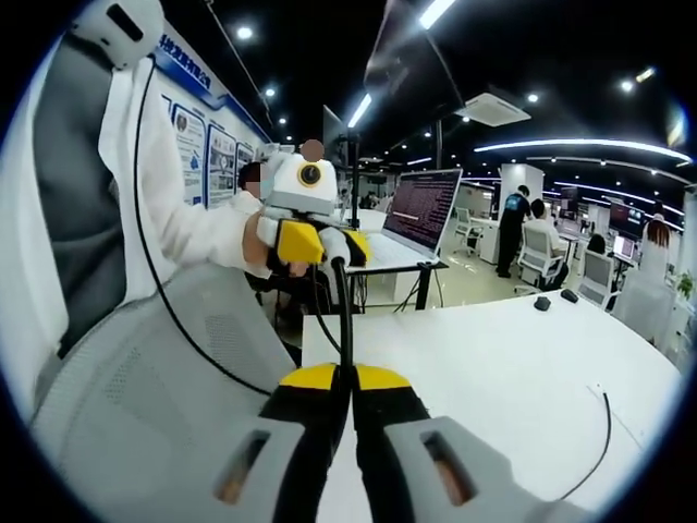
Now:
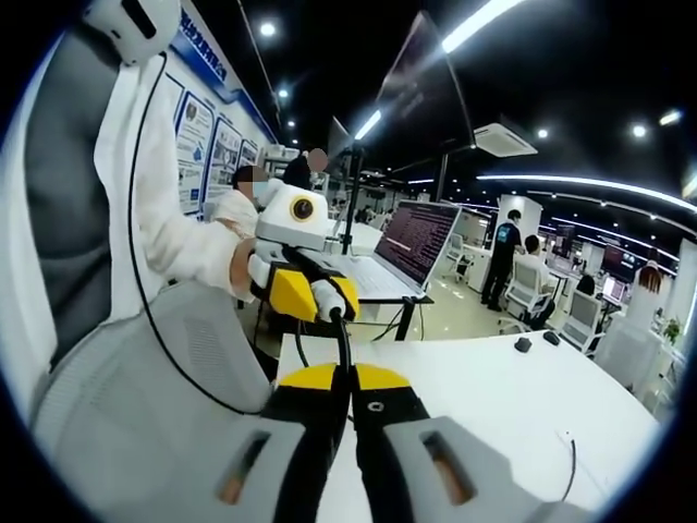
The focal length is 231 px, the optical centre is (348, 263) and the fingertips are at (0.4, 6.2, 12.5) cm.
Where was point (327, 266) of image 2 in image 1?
[336, 224]
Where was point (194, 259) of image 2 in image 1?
[205, 242]
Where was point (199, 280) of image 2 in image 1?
[213, 262]
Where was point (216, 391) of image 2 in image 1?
[238, 372]
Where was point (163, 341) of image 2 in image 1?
[180, 321]
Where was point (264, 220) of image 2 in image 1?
[272, 189]
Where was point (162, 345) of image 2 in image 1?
[179, 326]
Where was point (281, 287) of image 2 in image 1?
[288, 235]
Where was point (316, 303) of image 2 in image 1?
[322, 247]
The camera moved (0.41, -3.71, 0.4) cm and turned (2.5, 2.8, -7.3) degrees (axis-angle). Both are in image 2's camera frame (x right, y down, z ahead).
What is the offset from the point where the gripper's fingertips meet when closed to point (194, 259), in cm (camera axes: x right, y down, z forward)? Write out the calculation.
Match in image 1: (205, 242)
Lens distortion: too large to triangulate
Depth by eye ≈ 24.8 cm
Right of the camera ≈ -19.7 cm
Down from the camera ≈ -0.5 cm
From the fingertips = (right, down, depth) - fingertips = (-19.7, -0.5, 24.8) - (0.4, 6.2, 12.5) = (-20.1, -6.7, 12.3) cm
Would the fingertips close on that exact spot? no
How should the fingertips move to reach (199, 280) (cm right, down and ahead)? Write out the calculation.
Match in image 1: (213, 262)
Lens distortion: too large to triangulate
Depth by eye ≈ 25.6 cm
Right of the camera ≈ -19.4 cm
Down from the camera ≈ 2.2 cm
From the fingertips = (right, down, depth) - fingertips = (-19.4, 2.2, 25.6) - (0.4, 6.2, 12.5) = (-19.8, -4.0, 13.1) cm
Would the fingertips close on that exact spot? no
